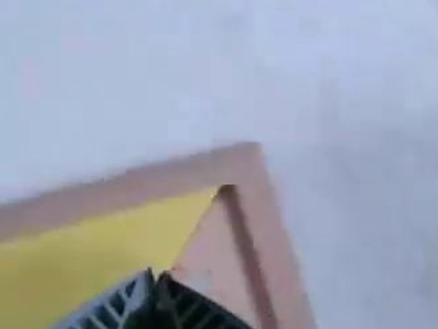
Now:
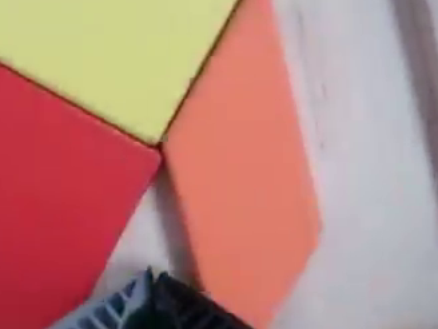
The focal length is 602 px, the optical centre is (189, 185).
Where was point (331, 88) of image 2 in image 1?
hidden
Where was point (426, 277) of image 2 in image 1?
out of view
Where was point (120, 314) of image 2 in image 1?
on the gripper
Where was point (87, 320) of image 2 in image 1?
on the gripper
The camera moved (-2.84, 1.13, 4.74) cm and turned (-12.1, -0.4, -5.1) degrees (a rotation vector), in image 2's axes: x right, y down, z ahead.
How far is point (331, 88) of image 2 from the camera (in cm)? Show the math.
Match in image 1: hidden, so can't triangulate
Estimated depth: about 11.5 cm
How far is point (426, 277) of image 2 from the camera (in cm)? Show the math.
Match in image 1: out of view, so can't triangulate
Estimated depth: about 12.0 cm
